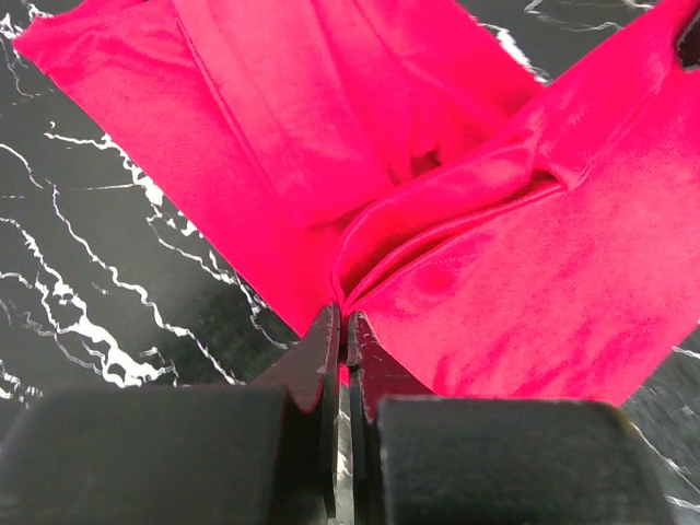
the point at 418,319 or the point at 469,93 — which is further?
the point at 469,93

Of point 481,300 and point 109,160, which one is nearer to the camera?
point 481,300

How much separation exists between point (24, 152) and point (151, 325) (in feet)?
0.488

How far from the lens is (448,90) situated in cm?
26.1

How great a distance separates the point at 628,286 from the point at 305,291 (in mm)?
184

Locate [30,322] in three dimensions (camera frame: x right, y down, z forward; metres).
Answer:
(-0.206, 0.036, 0.271)

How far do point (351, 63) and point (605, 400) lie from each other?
0.822 feet

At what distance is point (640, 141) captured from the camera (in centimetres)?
20.5

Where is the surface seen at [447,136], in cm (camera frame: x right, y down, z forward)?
(5.9, -8.0, 26.2)

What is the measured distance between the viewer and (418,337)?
215 millimetres

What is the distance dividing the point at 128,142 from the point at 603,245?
295mm

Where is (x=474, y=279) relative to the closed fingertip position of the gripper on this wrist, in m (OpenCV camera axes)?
(0.065, -0.013, 0.069)

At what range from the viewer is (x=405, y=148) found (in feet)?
0.853

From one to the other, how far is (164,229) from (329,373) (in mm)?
222

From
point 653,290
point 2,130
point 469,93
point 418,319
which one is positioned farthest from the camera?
point 2,130

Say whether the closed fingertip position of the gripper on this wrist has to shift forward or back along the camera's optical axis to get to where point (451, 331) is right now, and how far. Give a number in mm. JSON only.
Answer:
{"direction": "forward", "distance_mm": 74}

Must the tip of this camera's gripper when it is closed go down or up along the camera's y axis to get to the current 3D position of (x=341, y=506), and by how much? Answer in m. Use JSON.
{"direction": "down", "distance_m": 0.121}

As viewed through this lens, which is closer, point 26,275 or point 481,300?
point 481,300

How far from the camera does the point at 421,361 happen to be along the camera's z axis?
0.723ft

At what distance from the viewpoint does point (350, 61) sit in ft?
0.877

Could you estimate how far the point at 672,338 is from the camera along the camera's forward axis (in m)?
0.242

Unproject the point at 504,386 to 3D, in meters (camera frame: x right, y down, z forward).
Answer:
(0.085, 0.067, 0.235)

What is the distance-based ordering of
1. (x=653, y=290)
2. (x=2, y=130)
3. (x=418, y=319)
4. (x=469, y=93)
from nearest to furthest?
(x=418, y=319)
(x=653, y=290)
(x=469, y=93)
(x=2, y=130)

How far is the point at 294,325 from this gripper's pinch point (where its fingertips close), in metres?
0.115

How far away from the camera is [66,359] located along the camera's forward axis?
0.267 meters

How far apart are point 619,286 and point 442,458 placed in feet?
0.818

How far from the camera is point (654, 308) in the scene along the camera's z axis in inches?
9.34
